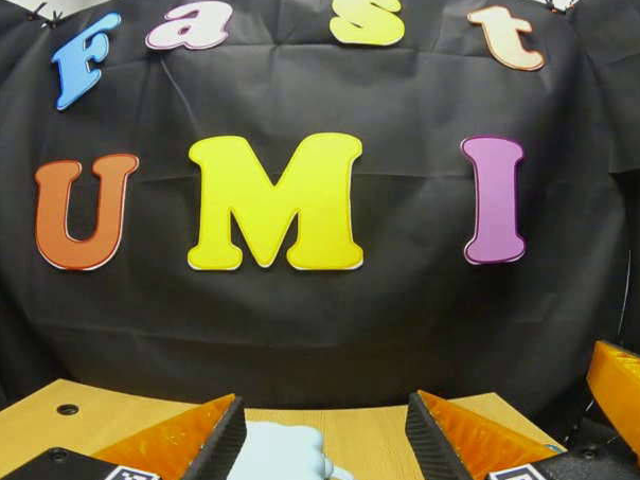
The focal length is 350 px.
Checking: how far is the surface at [350, 16] from my camera right now? Round it.
Answer: 0.66 m
Checking: how far is the surface at [140, 34] from my camera right now? Round it.
Answer: 0.66 m
Checking: how far is the surface at [536, 401] from my camera right now? Round it.
Answer: 0.62 m
Checking: how far is the surface at [532, 116] from my camera right now? Round it.
Answer: 0.63 m
Checking: how far is the surface at [583, 437] from my camera right now? Round it.
Answer: 0.52 m
Checking: how far is the surface at [108, 140] from my camera right now? Round it.
Answer: 0.65 m
Estimate the real-world distance between the surface at [140, 34] and the surface at [562, 123]. Round it.
Answer: 1.14 m
Guess how far the surface at [562, 123] is from the lens. Round it.
Answer: 0.63 m
